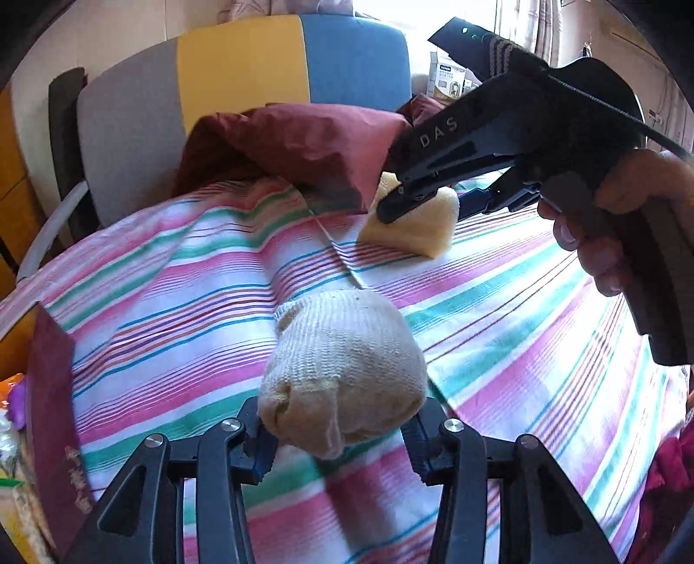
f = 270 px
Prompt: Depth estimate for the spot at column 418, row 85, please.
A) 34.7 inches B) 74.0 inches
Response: A)

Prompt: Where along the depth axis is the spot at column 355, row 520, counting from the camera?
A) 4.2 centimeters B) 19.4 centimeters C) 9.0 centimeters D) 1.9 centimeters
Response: C)

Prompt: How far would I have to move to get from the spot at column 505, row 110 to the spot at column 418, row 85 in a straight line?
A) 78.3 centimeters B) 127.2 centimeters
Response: B)

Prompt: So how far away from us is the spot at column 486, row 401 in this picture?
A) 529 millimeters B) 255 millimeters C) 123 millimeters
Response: C)

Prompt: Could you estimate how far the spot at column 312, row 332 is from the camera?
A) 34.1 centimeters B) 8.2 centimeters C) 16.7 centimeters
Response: B)

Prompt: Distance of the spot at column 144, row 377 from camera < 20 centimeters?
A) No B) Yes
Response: B)

